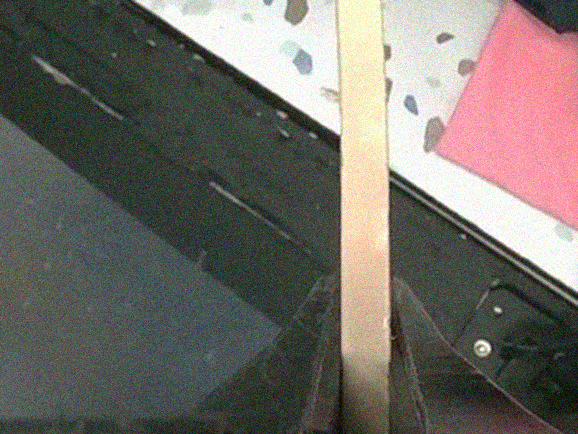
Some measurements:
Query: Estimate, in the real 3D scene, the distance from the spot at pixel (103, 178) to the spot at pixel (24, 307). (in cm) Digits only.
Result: 11.2
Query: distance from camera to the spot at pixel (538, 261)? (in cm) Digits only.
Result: 41.2
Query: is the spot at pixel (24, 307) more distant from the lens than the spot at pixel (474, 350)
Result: Yes.
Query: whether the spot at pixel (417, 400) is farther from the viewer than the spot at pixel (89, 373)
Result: No.
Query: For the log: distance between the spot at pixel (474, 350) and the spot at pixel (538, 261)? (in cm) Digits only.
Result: 6.1
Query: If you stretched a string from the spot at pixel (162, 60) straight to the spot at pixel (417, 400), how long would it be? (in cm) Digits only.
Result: 42.9
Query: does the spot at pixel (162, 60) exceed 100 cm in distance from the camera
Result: No.
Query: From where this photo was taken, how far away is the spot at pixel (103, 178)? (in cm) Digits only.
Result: 50.8
